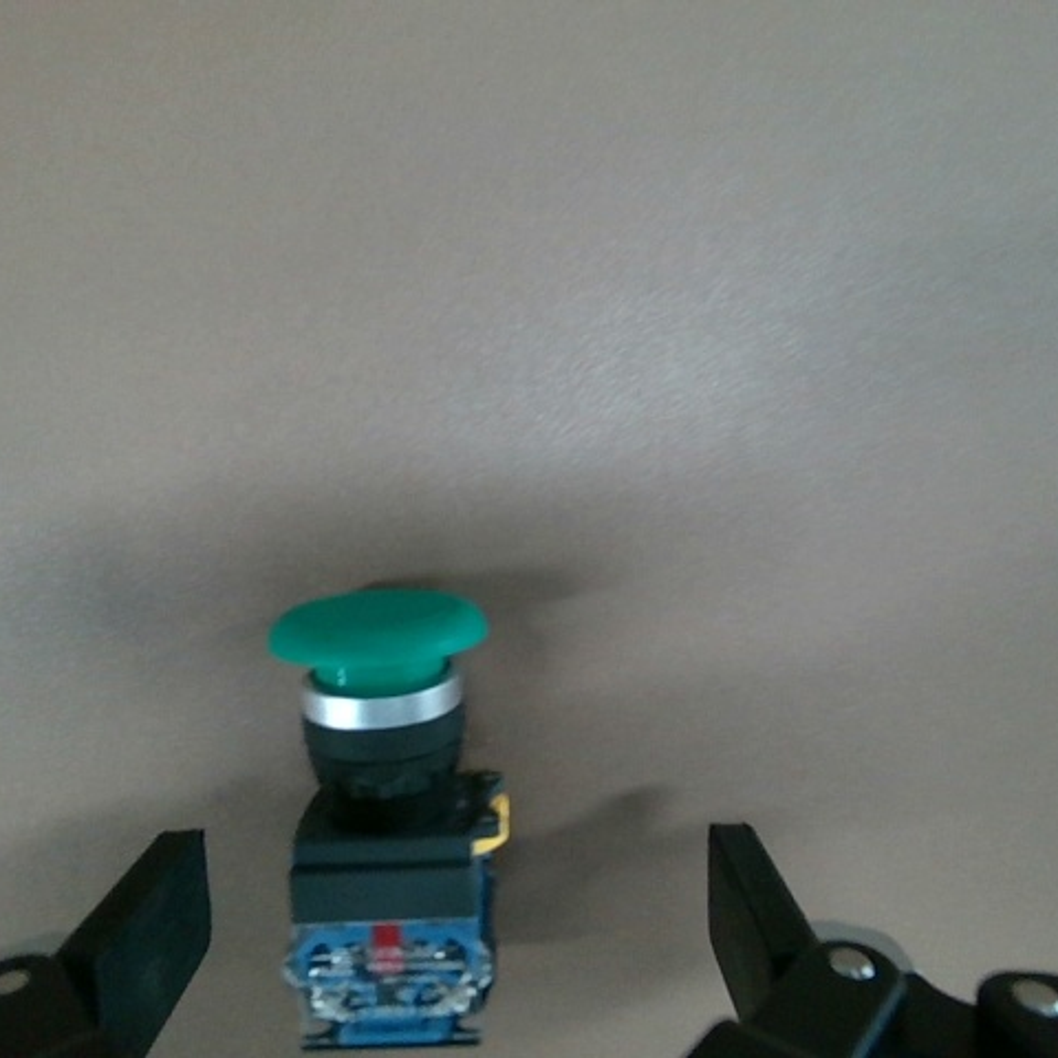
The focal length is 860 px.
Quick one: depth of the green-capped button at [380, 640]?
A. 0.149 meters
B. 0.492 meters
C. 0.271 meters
A
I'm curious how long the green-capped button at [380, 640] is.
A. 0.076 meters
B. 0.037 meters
B
